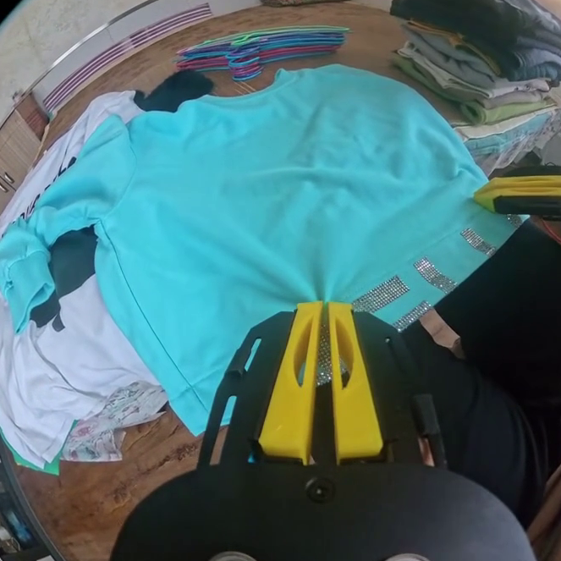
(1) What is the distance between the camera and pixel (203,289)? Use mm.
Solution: 237 mm.
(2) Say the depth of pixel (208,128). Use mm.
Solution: 382 mm.
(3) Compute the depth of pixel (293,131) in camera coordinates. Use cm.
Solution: 35.9 cm.
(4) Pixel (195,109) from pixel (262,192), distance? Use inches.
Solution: 10.7 in.
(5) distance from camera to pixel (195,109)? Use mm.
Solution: 381 mm.
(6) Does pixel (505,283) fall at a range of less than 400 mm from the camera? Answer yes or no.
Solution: Yes.
